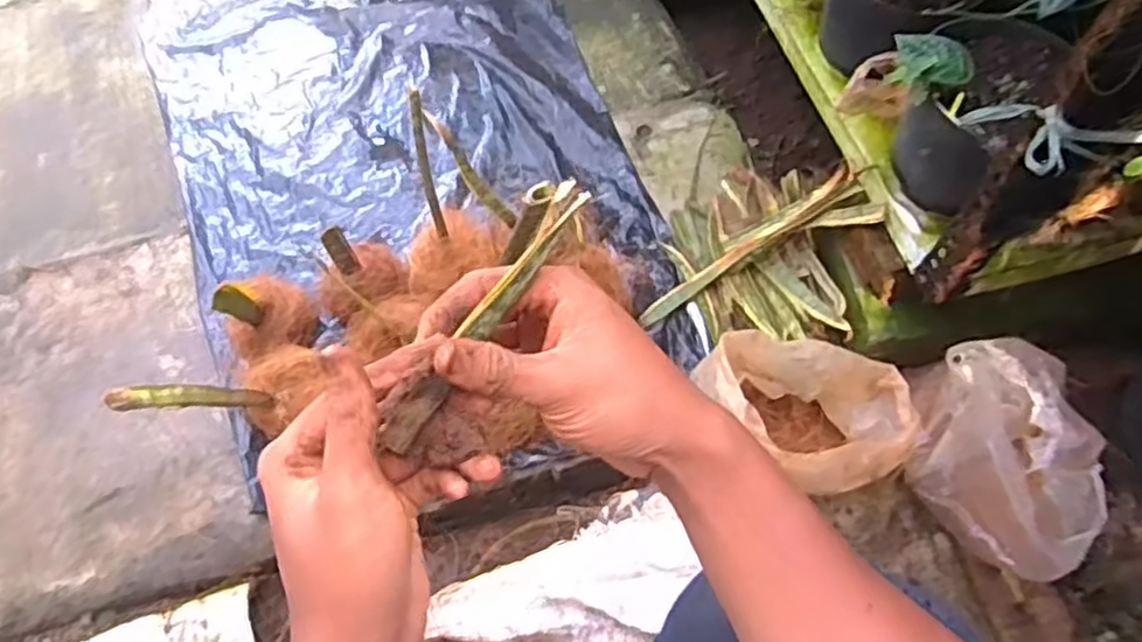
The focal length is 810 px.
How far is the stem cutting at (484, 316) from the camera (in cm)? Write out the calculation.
Endpoints: (574, 181), (385, 448)
True span: about 14.6 cm
Span in pixels = sqrt((574 - 385)^2 + (448 - 181)^2) = 327 px
Distance from the camera = focal length * true span / span in pixels = 810 * 14.6 / 327 = 36.2 cm
